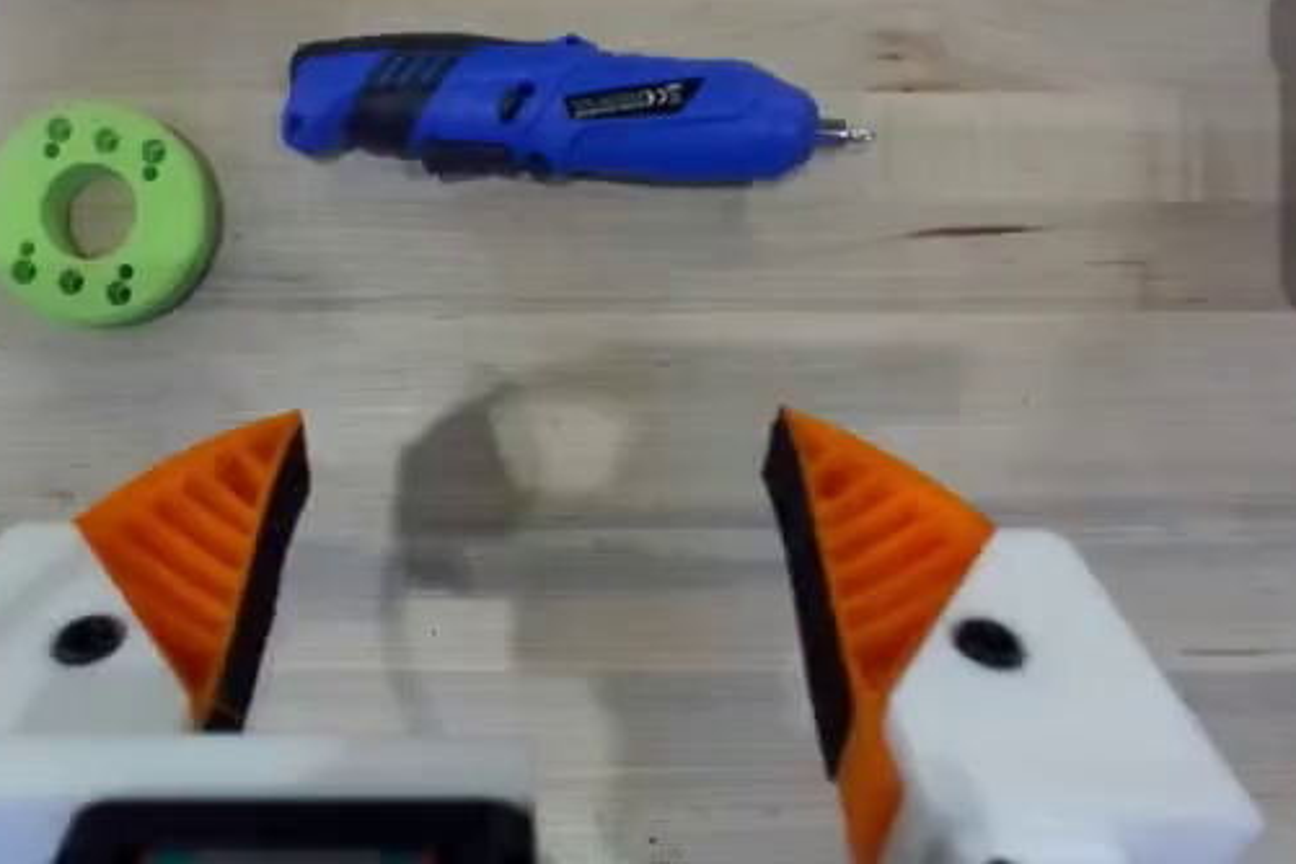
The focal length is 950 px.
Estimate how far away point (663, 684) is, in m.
0.384
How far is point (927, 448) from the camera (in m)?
0.387
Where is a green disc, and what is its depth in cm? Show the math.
Location: (81, 143)
Edges: (98, 104), (98, 324)
Size in the image = 324 - 104 = 220 px
Physical size ≈ 8.7 cm
Depth = focal length × physical size / size in the image = 950 × 8.7 / 220 = 37.6 cm
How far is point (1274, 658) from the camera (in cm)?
38.3
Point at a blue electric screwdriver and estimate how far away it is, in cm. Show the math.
Location: (485, 104)
Edges: (288, 101), (819, 115)
Size in the image = √((819 - 288)² + (115 - 101)²) = 531 px
Physical size ≈ 20.1 cm
Depth = focal length × physical size / size in the image = 950 × 20.1 / 531 = 36.0 cm
